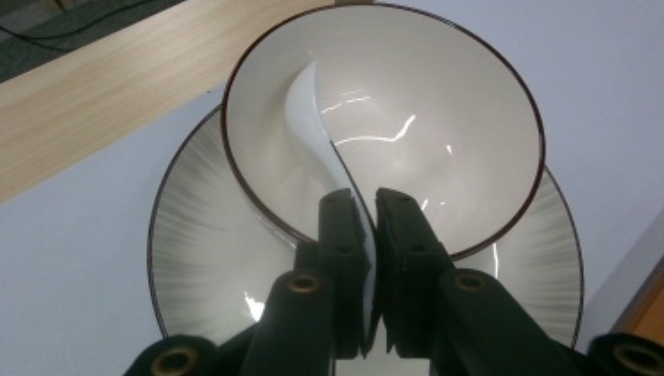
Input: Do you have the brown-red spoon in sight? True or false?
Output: false
Input: Do you see a white plate anywhere? True or false?
Output: true
Input: From where this photo was taken, how far away is point column 566, row 282? Roughly is fine.
Output: ~160 millimetres
